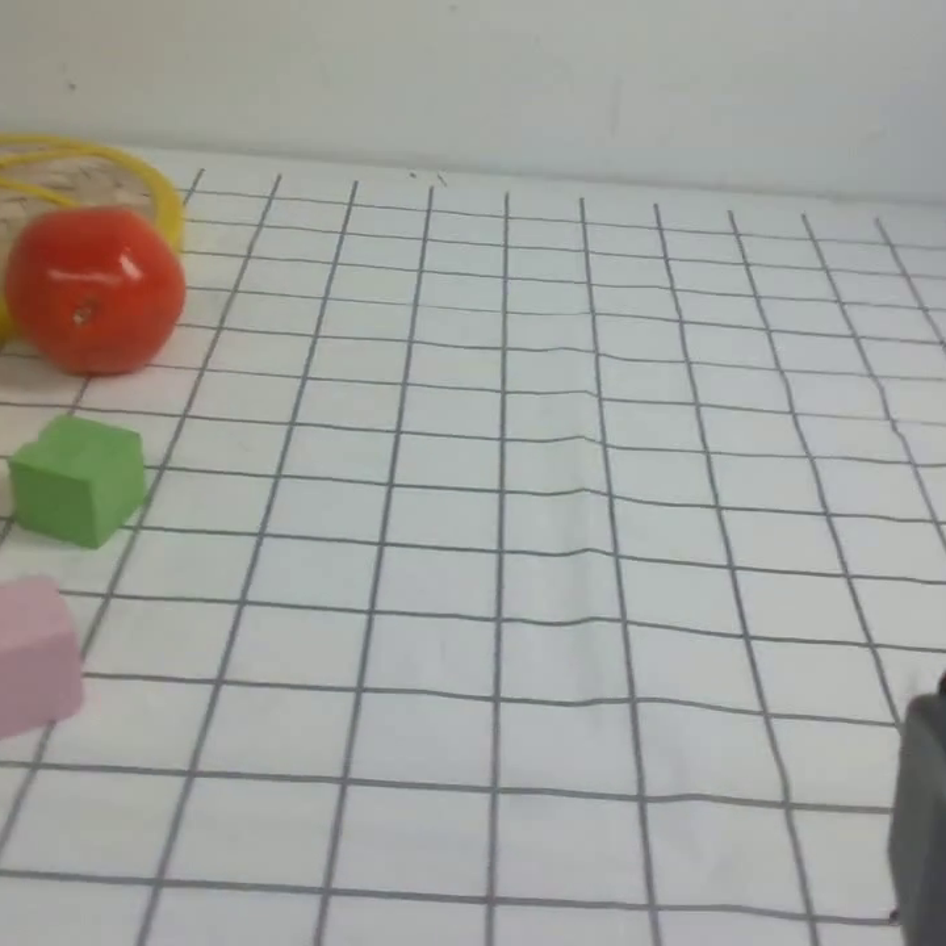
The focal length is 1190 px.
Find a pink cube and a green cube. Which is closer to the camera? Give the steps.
Pink cube: at (15, 654), depth ≈ 36.7 cm
Green cube: at (79, 471), depth ≈ 44.4 cm
Compare the depths: 36.7 < 44.4
Closer to the camera: pink cube
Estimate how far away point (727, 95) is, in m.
0.74
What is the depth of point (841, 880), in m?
0.37
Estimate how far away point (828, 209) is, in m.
0.77
